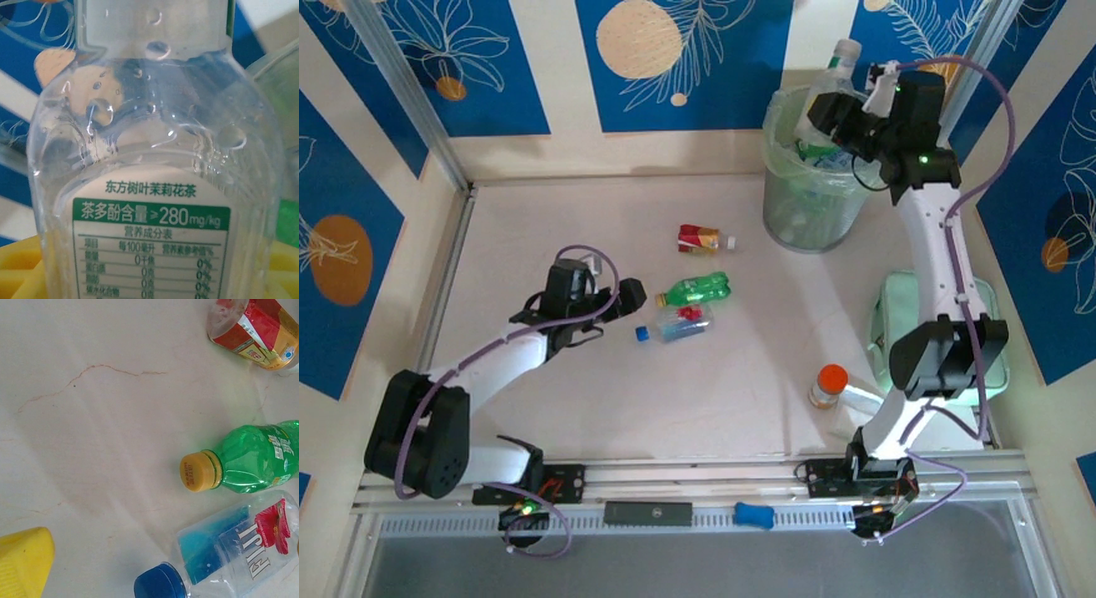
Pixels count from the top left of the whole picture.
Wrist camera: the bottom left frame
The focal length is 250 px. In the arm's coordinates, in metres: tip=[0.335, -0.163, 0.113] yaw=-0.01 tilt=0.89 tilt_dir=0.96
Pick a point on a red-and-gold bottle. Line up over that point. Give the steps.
Red-and-gold bottle: pixel (258, 333)
Going straight down, the gripper lands at: (96, 526)
Gap right in the image ≈ 0.130 m
Gap up in the image ≈ 0.177 m
Image right, in the arm's axes = (cos(yaw), sin(yaw)) = (cos(-0.01), sin(-0.01)) = (1.000, -0.010)
Image up, in the arm's axes = (-sin(yaw), cos(yaw)) = (0.010, 1.000)
Move = gap right * image right + gap up * image up = 0.130 * (1.000, -0.010) + 0.177 * (0.010, 1.000) = (0.132, 0.176) m
New position = tip + move = (0.335, -0.163) + (0.132, 0.176) = (0.467, 0.013) m
Distance to move = sqrt(0.132^2 + 0.176^2) = 0.220 m
Lined up already (within 0.02 m)? 0.220 >= 0.02, so no
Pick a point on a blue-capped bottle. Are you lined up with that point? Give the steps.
Blue-capped bottle: pixel (233, 551)
Going straight down, the gripper lands at: (96, 526)
Gap right in the image ≈ 0.078 m
Gap up in the image ≈ -0.017 m
Image right, in the arm's axes = (cos(yaw), sin(yaw)) = (cos(-0.01), sin(-0.01)) = (1.000, -0.010)
Image up, in the arm's axes = (-sin(yaw), cos(yaw)) = (0.010, 1.000)
Move = gap right * image right + gap up * image up = 0.078 * (1.000, -0.010) + (-0.017) * (0.010, 1.000) = (0.078, -0.018) m
New position = tip + move = (0.335, -0.163) + (0.078, -0.018) = (0.413, -0.181) m
Distance to move = sqrt(0.078^2 + (-0.018)^2) = 0.080 m
Lined up (within 0.02 m)? 0.080 >= 0.02, so no
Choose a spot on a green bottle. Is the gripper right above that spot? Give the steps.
Green bottle: pixel (264, 458)
Going straight down, the gripper lands at: (96, 526)
Gap right in the image ≈ 0.115 m
Gap up in the image ≈ 0.050 m
Image right, in the arm's axes = (cos(yaw), sin(yaw)) = (cos(-0.01), sin(-0.01)) = (1.000, -0.010)
Image up, in the arm's axes = (-sin(yaw), cos(yaw)) = (0.010, 1.000)
Move = gap right * image right + gap up * image up = 0.115 * (1.000, -0.010) + 0.050 * (0.010, 1.000) = (0.116, 0.049) m
New position = tip + move = (0.335, -0.163) + (0.116, 0.049) = (0.451, -0.114) m
Distance to move = sqrt(0.116^2 + 0.049^2) = 0.126 m
Lined up (within 0.02 m)? 0.126 >= 0.02, so no
